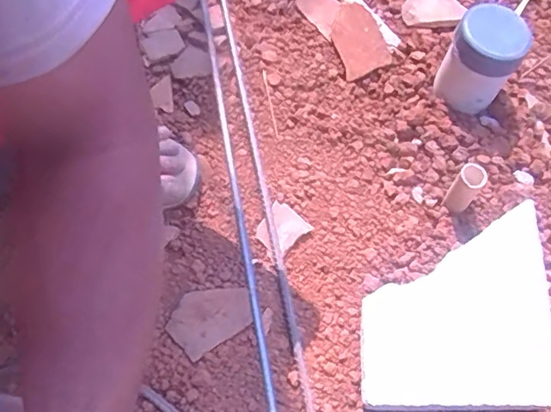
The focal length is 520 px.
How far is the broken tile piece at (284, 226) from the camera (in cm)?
64.6
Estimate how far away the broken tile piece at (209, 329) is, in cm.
59.1
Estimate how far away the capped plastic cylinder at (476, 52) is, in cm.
69.4
